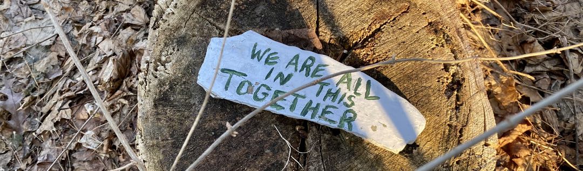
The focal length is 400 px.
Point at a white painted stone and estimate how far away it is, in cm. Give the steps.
Location: (284, 76)
Edges: (208, 53), (422, 128)
Apparent size = sqrt((422 - 208)**2 + (128 - 53)**2) = 227 px
Physical size ~ 24.5 cm
Distance = focal length * physical size / apparent size = 400 * 24.5 / 227 = 43.2 cm
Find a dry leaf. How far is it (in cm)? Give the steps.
Location: (297, 38)
Edges: (264, 33), (321, 43)
Apparent size = sqrt((321 - 264)**2 + (43 - 33)**2) = 58 px
Physical size ~ 6.5 cm
Distance = focal length * physical size / apparent size = 400 * 6.5 / 58 = 44.8 cm
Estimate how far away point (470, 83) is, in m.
0.433
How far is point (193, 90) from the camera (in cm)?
43.2
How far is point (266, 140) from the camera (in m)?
0.437
